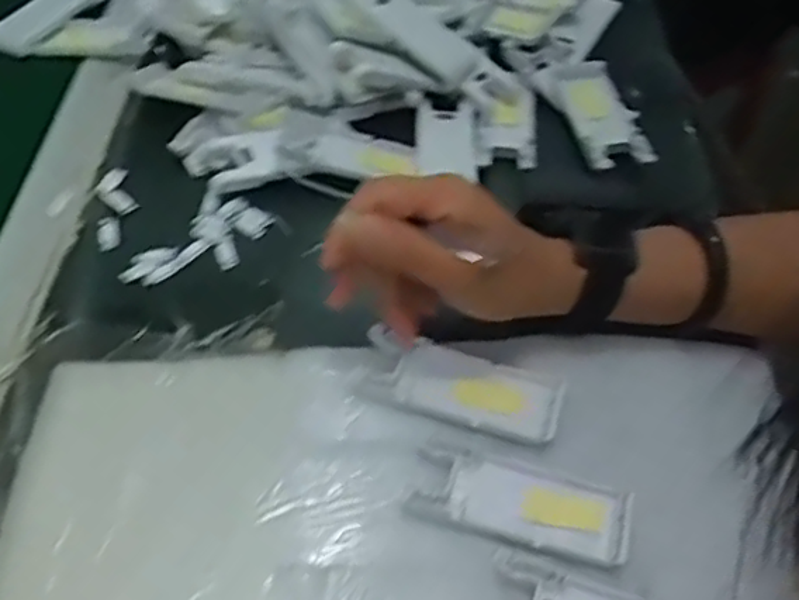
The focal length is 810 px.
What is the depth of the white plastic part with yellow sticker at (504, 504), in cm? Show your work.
Endpoints: (407, 497), (626, 559)
Real size ~ 10.8 cm
Size in the image = sqrt((626 - 407)**2 + (559 - 497)**2) = 228 px
Distance from the camera = focal length * real size / size in the image = 810 * 10.8 / 228 = 38.4 cm
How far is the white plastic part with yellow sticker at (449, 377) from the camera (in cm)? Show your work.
Endpoints: (368, 339), (562, 400)
Real size ~ 10.5 cm
Size in the image = sqrt((562 - 368)**2 + (400 - 339)**2) = 203 px
Distance from the camera = focal length * real size / size in the image = 810 * 10.5 / 203 = 41.9 cm
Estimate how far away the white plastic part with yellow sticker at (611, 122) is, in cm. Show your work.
Endpoints: (586, 61), (638, 162)
Real size ~ 7.9 cm
Size in the image = sqrt((638 - 586)**2 + (162 - 61)**2) = 114 px
Distance from the camera = focal length * real size / size in the image = 810 * 7.9 / 114 = 56.1 cm
